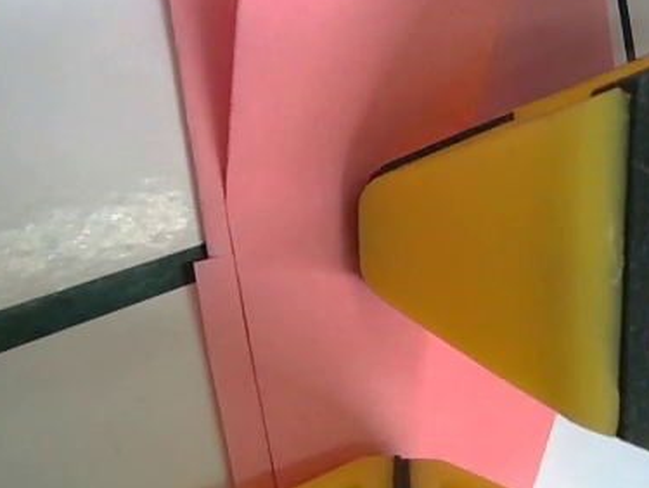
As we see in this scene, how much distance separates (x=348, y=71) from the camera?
0.316 feet

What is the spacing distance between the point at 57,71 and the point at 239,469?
0.165ft

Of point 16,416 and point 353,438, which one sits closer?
point 16,416

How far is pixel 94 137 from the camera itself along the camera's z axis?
0.076 metres

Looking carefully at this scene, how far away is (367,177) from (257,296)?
0.96 inches

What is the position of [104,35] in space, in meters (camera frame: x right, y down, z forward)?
(-0.024, -0.023, 0.077)

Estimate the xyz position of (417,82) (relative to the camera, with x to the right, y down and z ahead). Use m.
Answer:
(0.014, -0.025, 0.104)

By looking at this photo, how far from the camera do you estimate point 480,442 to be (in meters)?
0.111

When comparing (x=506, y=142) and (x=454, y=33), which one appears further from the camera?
(x=454, y=33)

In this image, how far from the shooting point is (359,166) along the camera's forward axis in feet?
0.318

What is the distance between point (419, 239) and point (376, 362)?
24mm

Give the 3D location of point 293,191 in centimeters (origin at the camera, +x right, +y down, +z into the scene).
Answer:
(-0.4, -0.7, 9.1)

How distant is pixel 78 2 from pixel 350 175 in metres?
0.040

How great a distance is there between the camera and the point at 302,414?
91 millimetres

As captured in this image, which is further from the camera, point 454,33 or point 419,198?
point 454,33

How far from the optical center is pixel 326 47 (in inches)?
3.70

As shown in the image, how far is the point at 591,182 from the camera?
0.064 meters

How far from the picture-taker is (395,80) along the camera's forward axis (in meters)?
0.102

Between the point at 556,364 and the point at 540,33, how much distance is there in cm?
7.6

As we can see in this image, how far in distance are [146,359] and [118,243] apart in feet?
0.044

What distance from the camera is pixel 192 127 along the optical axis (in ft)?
0.271
